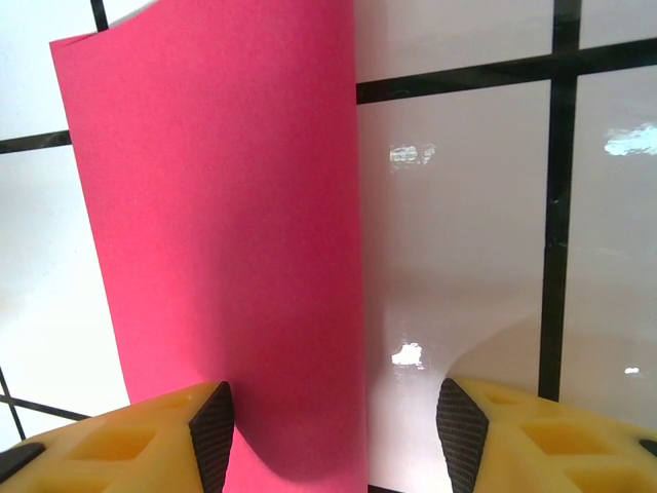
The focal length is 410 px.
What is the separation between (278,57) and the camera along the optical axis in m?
0.08

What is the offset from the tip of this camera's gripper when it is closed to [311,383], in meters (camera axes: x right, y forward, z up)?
(-0.006, 0.002, 0.003)

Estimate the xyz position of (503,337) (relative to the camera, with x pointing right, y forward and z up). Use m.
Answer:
(0.036, 0.084, -0.018)

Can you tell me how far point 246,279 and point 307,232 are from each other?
20 mm

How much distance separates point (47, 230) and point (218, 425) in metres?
0.09

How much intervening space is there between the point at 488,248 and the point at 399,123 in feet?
0.10

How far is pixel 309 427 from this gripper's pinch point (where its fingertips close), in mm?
13

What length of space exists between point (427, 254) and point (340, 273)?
1.9 centimetres

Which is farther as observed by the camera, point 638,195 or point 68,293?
point 68,293

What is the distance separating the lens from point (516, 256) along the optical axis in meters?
0.08

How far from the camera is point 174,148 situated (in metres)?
0.09

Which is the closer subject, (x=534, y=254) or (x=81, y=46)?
(x=534, y=254)

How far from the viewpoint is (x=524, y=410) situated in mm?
72

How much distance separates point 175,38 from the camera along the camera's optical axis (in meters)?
0.09

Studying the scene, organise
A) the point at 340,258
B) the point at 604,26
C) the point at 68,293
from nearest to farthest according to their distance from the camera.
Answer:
the point at 604,26 → the point at 340,258 → the point at 68,293

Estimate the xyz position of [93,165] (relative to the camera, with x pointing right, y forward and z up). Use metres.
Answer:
(-0.063, 0.108, 0.023)

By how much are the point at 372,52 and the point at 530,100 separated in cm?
3.0

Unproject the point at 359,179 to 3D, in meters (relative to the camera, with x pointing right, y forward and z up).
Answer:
(0.007, 0.085, 0.015)

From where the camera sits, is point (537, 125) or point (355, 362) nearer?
point (537, 125)

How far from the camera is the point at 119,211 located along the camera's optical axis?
0.352 feet

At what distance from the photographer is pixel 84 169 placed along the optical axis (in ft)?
0.36

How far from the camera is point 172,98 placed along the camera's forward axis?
0.09 metres

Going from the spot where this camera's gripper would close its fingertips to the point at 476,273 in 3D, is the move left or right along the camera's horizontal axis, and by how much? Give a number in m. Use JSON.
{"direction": "right", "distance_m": 0.028}

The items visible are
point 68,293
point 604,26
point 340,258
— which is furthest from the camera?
point 68,293

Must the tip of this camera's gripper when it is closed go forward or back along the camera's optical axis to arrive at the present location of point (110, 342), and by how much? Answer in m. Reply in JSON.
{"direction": "forward", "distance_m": 0.040}

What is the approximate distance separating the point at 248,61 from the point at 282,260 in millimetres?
41

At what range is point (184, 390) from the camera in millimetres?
83
